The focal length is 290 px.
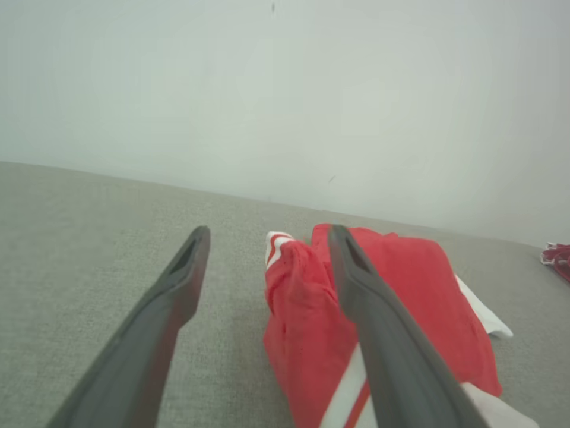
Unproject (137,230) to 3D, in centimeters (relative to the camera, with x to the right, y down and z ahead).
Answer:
(-14.1, 1.6, 26.7)

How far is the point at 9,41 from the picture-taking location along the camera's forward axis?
0.388 m

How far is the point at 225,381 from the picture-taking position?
171mm

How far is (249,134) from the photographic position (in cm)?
51.2

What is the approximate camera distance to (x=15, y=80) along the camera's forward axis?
1.347 ft

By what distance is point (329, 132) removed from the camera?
1.760 ft

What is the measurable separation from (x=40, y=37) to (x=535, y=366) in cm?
72.4

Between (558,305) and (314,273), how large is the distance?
428mm

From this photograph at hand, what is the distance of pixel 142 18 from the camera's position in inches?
16.08

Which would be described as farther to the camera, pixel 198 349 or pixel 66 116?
pixel 66 116

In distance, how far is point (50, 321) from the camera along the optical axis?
0.556 feet

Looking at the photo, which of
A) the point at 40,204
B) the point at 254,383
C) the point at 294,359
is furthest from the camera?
the point at 40,204

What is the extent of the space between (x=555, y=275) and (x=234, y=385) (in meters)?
0.544

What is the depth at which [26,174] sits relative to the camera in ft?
1.041

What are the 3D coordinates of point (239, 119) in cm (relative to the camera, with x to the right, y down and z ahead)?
(-7.7, -16.3, 49.8)

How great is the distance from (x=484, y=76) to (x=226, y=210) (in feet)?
1.740

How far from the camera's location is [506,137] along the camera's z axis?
23.74 inches

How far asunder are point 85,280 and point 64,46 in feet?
1.323

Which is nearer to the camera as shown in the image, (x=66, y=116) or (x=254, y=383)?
(x=254, y=383)

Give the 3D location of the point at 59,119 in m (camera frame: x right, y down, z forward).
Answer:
(-0.370, -0.157, 0.446)

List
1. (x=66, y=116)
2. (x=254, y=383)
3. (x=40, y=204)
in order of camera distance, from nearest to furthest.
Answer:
(x=254, y=383) → (x=40, y=204) → (x=66, y=116)

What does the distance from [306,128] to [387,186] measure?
21.7 cm

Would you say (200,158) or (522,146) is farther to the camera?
(522,146)
